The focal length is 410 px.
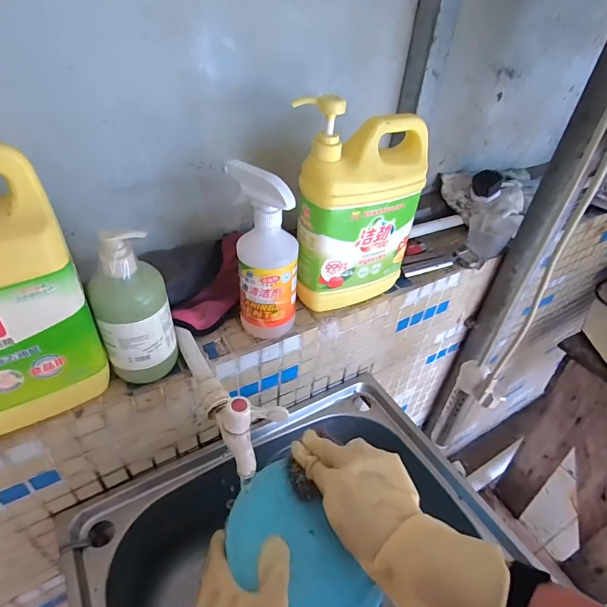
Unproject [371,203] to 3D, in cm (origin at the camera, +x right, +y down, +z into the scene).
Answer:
(8.0, -11.7, 48.1)

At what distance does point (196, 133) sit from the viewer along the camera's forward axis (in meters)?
0.495

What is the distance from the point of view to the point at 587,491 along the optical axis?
1.108 metres

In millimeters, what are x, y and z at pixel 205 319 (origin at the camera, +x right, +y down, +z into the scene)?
(-126, 21, 529)

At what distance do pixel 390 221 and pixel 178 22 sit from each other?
0.316 m

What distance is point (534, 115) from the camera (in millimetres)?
828

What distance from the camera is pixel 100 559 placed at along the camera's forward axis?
497mm

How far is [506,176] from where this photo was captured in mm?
871

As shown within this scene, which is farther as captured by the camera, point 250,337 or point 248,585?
point 250,337

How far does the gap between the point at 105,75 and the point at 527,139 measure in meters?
0.814

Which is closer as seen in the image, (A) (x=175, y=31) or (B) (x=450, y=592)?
(B) (x=450, y=592)

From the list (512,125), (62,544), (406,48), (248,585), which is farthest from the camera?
(512,125)

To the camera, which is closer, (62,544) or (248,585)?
(248,585)

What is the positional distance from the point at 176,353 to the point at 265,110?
1.067 feet

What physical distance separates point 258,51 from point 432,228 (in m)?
0.437

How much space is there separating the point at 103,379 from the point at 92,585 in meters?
0.235

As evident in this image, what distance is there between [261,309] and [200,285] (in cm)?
9.4

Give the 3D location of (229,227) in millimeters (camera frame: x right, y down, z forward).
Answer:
(-109, -112, 604)

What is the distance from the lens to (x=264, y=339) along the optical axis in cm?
54.2

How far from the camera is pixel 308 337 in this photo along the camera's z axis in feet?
1.875

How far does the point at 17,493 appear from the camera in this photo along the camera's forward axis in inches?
18.08

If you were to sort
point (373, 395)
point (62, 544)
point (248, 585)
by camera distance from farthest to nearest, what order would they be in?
1. point (373, 395)
2. point (62, 544)
3. point (248, 585)

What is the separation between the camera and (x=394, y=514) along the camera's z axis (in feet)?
1.261
